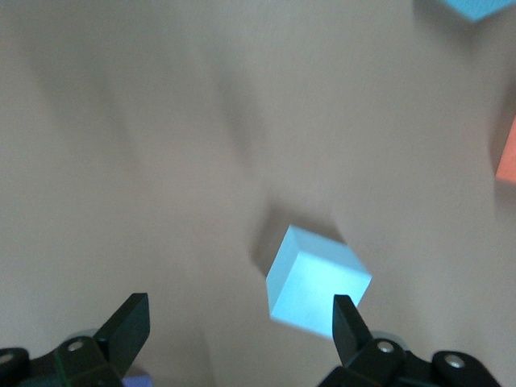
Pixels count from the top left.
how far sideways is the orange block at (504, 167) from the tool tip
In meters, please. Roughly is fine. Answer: 0.23 m to the right
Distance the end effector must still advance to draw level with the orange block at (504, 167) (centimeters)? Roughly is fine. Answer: about 12 cm
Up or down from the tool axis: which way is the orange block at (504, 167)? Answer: up
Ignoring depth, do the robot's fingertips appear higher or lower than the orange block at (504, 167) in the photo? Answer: lower
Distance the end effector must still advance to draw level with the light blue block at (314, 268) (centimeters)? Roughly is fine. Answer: about 7 cm
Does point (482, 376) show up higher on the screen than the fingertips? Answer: no
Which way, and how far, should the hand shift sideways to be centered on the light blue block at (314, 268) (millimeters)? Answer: 51 mm to the right
